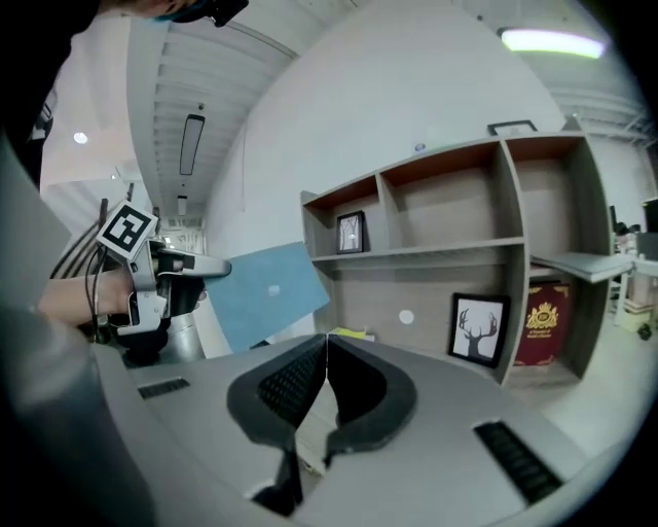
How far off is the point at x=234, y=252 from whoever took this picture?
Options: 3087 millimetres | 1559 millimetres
1559 millimetres
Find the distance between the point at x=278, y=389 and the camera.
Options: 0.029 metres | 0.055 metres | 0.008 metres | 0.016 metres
0.055 metres
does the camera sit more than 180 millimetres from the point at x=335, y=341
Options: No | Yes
No
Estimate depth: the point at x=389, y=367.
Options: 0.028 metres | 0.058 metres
0.058 metres
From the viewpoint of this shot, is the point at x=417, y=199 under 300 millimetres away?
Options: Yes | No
No
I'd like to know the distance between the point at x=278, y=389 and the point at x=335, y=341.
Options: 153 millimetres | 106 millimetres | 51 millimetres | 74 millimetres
51 millimetres
